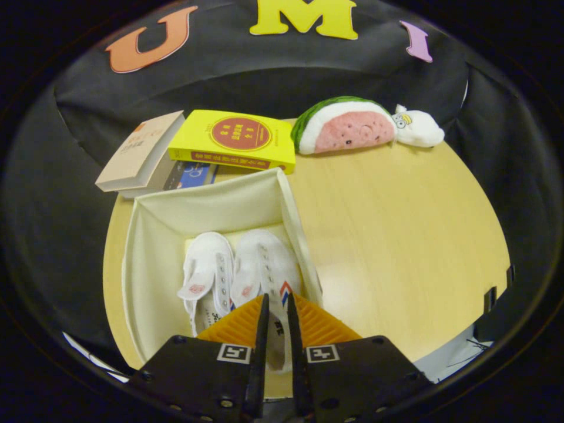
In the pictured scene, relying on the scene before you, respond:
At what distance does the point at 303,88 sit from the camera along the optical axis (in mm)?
488

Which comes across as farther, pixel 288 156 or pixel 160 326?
pixel 288 156

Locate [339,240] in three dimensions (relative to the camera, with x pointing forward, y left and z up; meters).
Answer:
(0.320, -0.101, -0.058)

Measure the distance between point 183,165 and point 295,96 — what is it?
1.443ft

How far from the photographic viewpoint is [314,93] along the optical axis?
0.510 m

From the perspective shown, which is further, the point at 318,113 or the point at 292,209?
the point at 318,113

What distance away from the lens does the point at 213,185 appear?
0.631ft

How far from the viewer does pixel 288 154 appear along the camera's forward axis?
384 millimetres

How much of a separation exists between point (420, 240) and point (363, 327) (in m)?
0.223

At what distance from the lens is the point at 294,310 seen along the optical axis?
0.114 meters

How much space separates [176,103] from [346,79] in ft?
1.871

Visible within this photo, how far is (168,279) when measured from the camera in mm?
223

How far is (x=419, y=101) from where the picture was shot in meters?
0.523

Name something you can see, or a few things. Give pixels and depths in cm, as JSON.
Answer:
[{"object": "beige book", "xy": [140, 153], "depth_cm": 31.3}, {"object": "round wooden table", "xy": [402, 234], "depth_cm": 31.5}, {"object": "open cream storage box", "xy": [161, 223], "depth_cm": 23.6}, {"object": "watermelon-slice plush", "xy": [345, 127], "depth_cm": 35.8}, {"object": "yellow book", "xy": [234, 138], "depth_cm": 36.2}, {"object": "small white plush", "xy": [419, 128], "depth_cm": 38.3}]

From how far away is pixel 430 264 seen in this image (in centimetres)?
27.0

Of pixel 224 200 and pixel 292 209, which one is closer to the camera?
pixel 292 209

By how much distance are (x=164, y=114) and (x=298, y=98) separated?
459 millimetres

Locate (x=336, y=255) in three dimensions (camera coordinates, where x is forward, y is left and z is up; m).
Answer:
(0.305, -0.093, -0.085)
